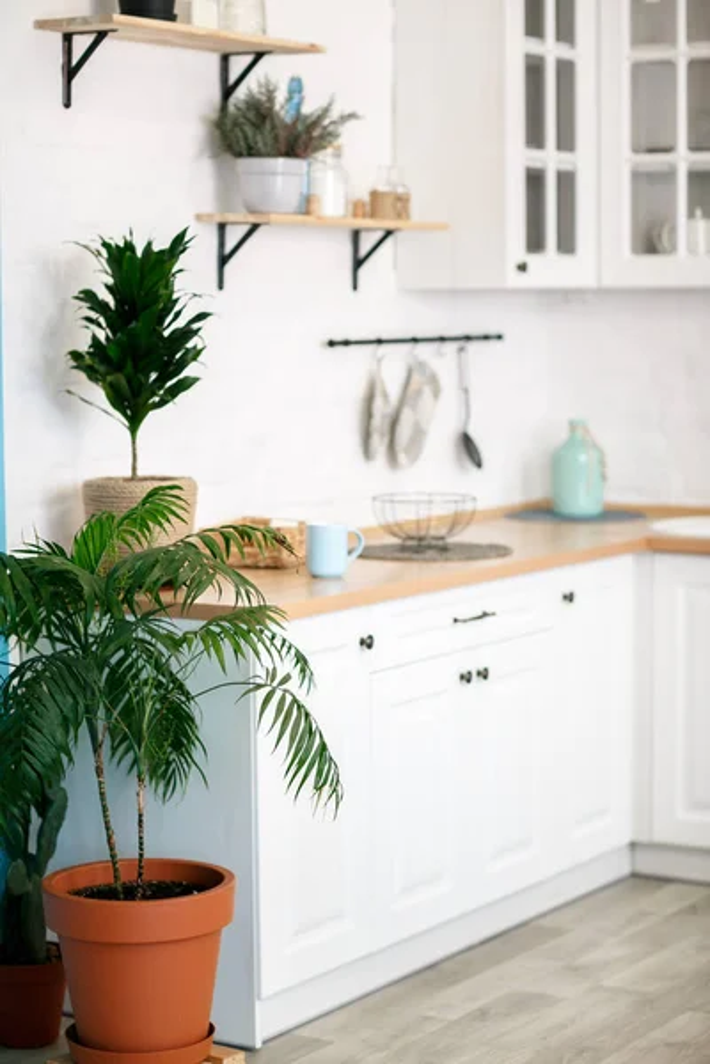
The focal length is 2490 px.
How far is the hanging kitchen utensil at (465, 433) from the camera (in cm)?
655.5
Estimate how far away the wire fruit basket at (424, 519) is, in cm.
624.3
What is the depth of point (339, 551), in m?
4.988
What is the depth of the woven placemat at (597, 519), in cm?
665.7
